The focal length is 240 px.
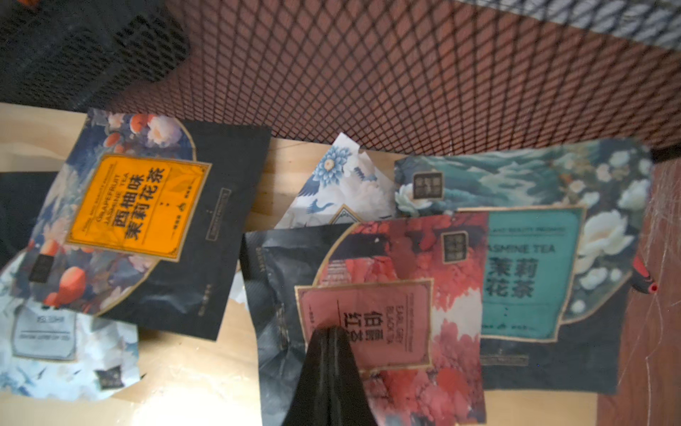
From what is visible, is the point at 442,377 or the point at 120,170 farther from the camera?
the point at 120,170

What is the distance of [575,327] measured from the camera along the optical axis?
8.8 centimetres

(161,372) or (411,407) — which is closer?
(411,407)

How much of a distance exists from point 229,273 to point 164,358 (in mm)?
56

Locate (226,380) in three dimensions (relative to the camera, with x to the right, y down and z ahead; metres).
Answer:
(-0.045, 0.069, 0.104)

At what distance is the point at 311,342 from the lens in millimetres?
82

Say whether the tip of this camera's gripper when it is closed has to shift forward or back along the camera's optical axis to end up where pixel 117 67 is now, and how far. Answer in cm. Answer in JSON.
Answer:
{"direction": "forward", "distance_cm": 17.5}

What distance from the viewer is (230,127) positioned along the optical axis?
0.372 feet

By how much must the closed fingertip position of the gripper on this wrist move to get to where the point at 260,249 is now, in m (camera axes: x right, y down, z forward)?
(-0.030, -0.036, 0.003)

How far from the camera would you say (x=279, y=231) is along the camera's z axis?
96 mm

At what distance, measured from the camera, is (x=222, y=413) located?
0.337ft

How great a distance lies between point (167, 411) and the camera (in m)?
0.10

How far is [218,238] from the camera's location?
9.6 centimetres

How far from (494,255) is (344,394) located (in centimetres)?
6.9

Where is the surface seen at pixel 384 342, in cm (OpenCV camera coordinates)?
(1.9, 4.4, 8.5)

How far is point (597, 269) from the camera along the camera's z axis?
0.284ft

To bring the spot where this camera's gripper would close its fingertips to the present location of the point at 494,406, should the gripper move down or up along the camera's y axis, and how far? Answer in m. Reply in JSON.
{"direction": "down", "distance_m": 0.023}

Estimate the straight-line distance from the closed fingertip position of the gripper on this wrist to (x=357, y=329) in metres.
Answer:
0.02

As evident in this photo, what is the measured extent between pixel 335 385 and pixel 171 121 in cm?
12.3

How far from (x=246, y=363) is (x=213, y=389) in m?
0.02

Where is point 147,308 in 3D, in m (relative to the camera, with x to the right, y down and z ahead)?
(-0.066, 0.033, 0.086)

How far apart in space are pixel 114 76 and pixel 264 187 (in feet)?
1.01

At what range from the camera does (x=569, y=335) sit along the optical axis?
0.09 metres

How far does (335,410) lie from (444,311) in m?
0.05
